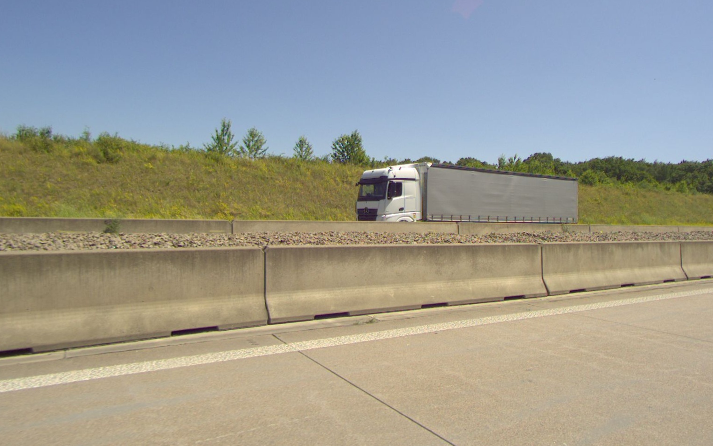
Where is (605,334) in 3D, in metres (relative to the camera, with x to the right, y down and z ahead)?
(3.22, 1.39, 6.13)

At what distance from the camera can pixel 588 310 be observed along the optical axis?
7.85m

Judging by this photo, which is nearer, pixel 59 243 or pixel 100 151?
pixel 59 243

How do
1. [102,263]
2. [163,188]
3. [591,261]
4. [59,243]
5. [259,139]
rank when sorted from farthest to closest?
[259,139]
[163,188]
[591,261]
[59,243]
[102,263]

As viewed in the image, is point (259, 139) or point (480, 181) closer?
point (480, 181)

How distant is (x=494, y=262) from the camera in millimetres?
8929

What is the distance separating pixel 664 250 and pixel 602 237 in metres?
1.52

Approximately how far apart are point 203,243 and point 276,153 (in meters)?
32.4

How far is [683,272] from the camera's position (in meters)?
12.9

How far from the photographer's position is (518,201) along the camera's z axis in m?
28.3

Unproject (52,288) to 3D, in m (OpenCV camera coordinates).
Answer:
(-3.34, 0.69, 4.91)

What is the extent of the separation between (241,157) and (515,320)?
31569 mm

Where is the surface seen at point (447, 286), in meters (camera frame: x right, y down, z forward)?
(1.59, 1.07, 8.16)

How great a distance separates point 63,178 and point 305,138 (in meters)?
21.2

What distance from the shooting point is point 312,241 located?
8206 mm

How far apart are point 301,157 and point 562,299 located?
121ft

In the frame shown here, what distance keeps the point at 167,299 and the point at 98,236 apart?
2023 millimetres

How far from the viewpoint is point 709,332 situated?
21.2ft

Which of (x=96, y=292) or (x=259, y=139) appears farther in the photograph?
(x=259, y=139)

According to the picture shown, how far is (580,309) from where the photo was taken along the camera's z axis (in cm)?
797

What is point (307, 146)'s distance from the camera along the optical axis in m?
42.5

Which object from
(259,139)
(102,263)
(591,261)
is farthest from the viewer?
(259,139)

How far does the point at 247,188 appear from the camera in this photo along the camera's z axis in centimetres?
3306
